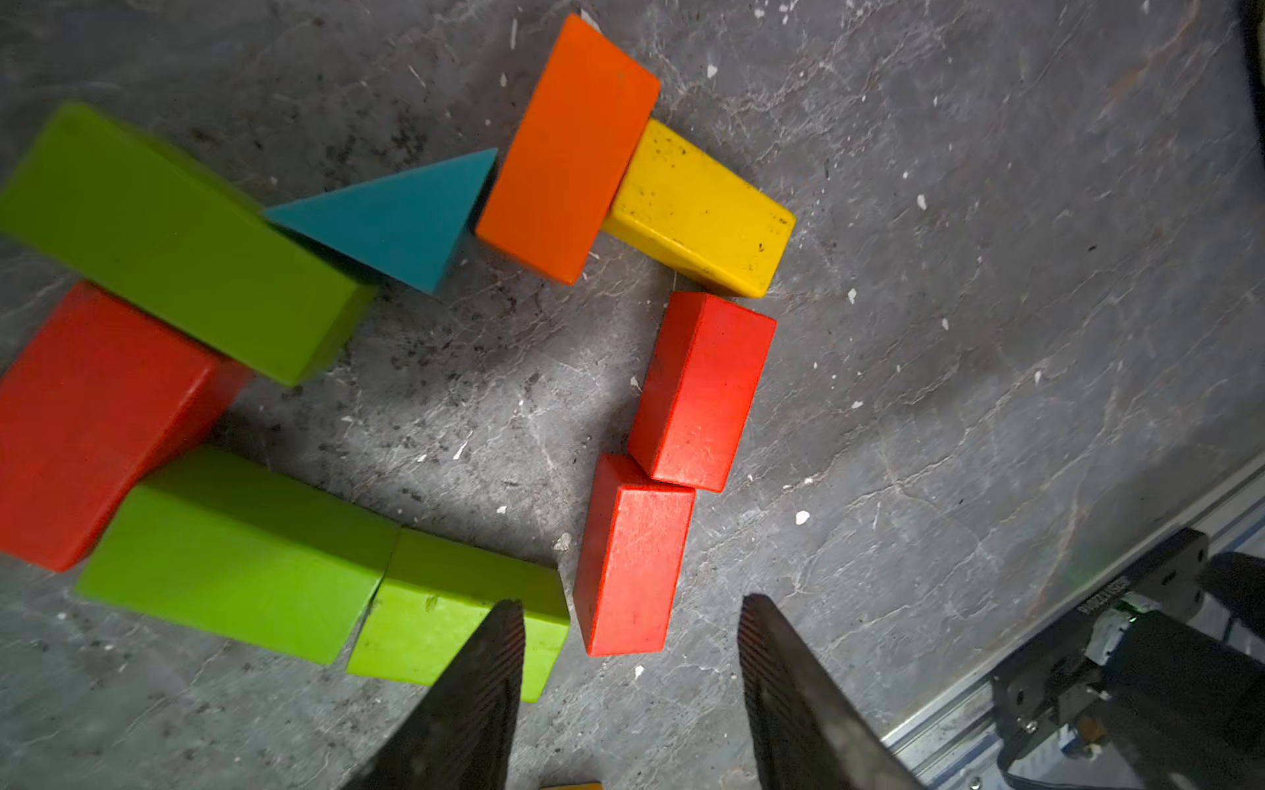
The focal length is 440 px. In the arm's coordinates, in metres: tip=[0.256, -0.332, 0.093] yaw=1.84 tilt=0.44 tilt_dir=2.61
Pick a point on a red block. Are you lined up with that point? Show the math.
Red block: at (639, 511)
Spot straight below the gripper: (565, 486)
Error right in the image ≈ 0.020 m
Error up in the image ≈ 0.001 m
Image right, in the arm's axes = (cos(yaw), sin(yaw)) = (cos(1.84), sin(1.84)) = (-0.266, 0.964)
Image up, in the arm's axes = (-sin(yaw), cos(yaw)) = (-0.964, -0.266)
Move = error right × image right + error up × image up = 0.020 × (-0.266, 0.964) + 0.001 × (-0.964, -0.266) = (-0.006, 0.019) m
New position = tip + move = (0.256, -0.332) + (-0.006, 0.019) = (0.250, -0.313) m
Length of the move = √((-0.006)² + 0.019²) = 0.01992 m
Lined up (within 0.02 m)? 0.01992 < 0.02, so yes
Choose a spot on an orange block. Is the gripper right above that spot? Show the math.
Orange block: at (568, 157)
Spot straight below the gripper: (565, 486)
Error right in the image ≈ -0.001 m
Error up in the image ≈ 0.101 m
Image right, in the arm's axes = (cos(yaw), sin(yaw)) = (cos(1.84), sin(1.84)) = (-0.266, 0.964)
Image up, in the arm's axes = (-sin(yaw), cos(yaw)) = (-0.964, -0.266)
Move = error right × image right + error up × image up = -0.001 × (-0.266, 0.964) + 0.101 × (-0.964, -0.266) = (-0.097, -0.028) m
New position = tip + move = (0.256, -0.332) + (-0.097, -0.028) = (0.159, -0.360) m
Length of the move = √((-0.097)² + (-0.028)²) = 0.101 m
Lined up (within 0.02 m)? 0.101 ≥ 0.02, so no
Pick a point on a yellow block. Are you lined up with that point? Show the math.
Yellow block: at (692, 215)
Spot straight below the gripper: (565, 486)
Error right in the image ≈ 0.036 m
Error up in the image ≈ 0.090 m
Image right, in the arm's axes = (cos(yaw), sin(yaw)) = (cos(1.84), sin(1.84)) = (-0.266, 0.964)
Image up, in the arm's axes = (-sin(yaw), cos(yaw)) = (-0.964, -0.266)
Move = error right × image right + error up × image up = 0.036 × (-0.266, 0.964) + 0.090 × (-0.964, -0.266) = (-0.096, 0.011) m
New position = tip + move = (0.256, -0.332) + (-0.096, 0.011) = (0.160, -0.321) m
Length of the move = √((-0.096)² + 0.011²) = 0.097 m
Lined up (within 0.02 m)? 0.097 ≥ 0.02, so no
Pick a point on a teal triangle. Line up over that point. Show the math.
Teal triangle: at (397, 220)
Spot straight below the gripper: (565, 486)
Error right in the image ≈ -0.044 m
Error up in the image ≈ 0.085 m
Image right, in the arm's axes = (cos(yaw), sin(yaw)) = (cos(1.84), sin(1.84)) = (-0.266, 0.964)
Image up, in the arm's axes = (-sin(yaw), cos(yaw)) = (-0.964, -0.266)
Move = error right × image right + error up × image up = -0.044 × (-0.266, 0.964) + 0.085 × (-0.964, -0.266) = (-0.070, -0.065) m
New position = tip + move = (0.256, -0.332) + (-0.070, -0.065) = (0.186, -0.397) m
Length of the move = √((-0.070)² + (-0.065)²) = 0.096 m
Lined up to begin with (within 0.02 m)? 0.096 ≥ 0.02, so no
